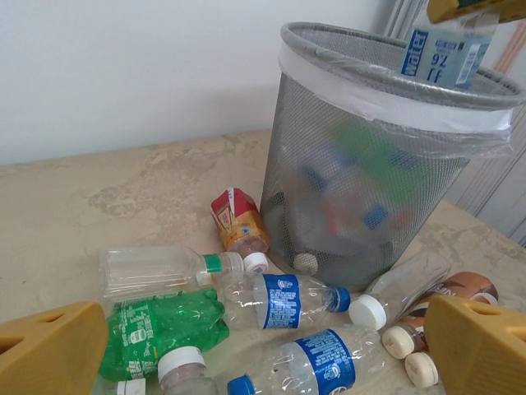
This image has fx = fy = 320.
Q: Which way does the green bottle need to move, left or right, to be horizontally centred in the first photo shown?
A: right
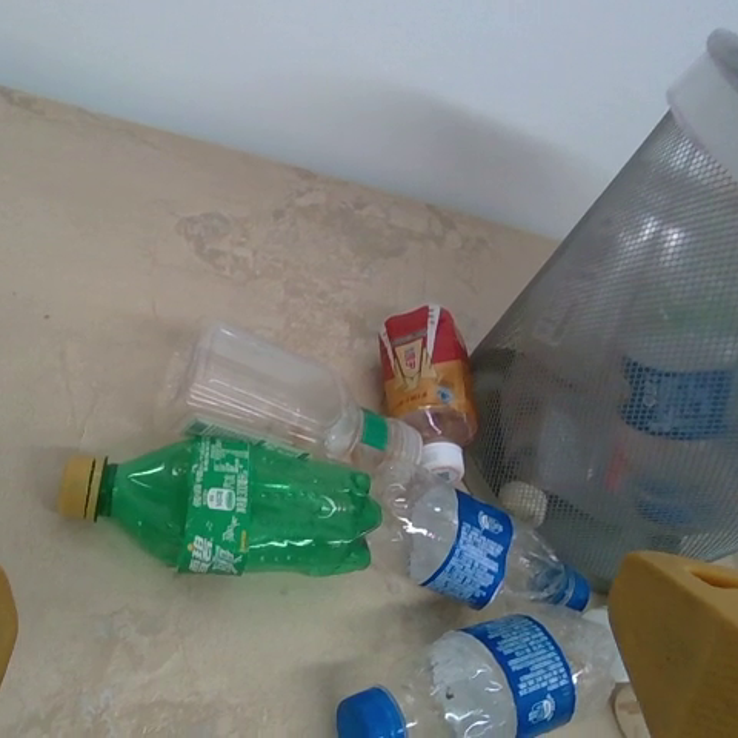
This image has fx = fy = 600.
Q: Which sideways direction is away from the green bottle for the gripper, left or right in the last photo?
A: right
